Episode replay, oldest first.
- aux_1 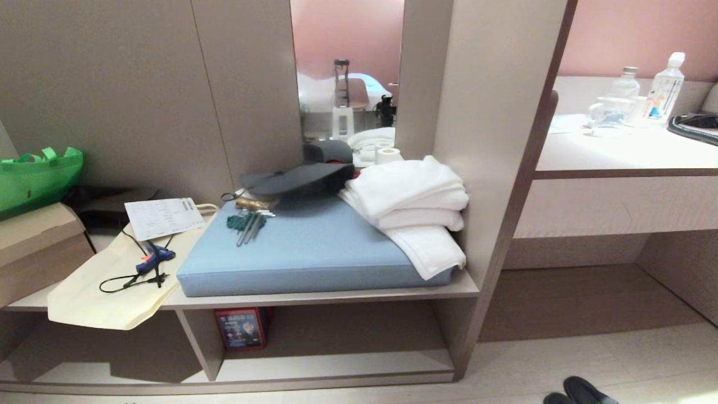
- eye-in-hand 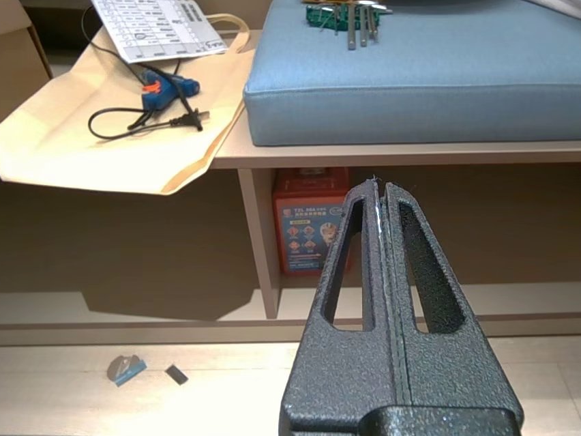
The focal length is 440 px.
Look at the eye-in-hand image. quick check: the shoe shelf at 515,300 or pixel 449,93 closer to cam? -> Pixel 449,93.
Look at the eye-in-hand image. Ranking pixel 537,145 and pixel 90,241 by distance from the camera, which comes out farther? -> Pixel 90,241.
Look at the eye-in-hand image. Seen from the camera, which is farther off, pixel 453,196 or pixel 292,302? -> Pixel 453,196.
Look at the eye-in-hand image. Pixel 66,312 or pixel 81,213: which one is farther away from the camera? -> Pixel 81,213.
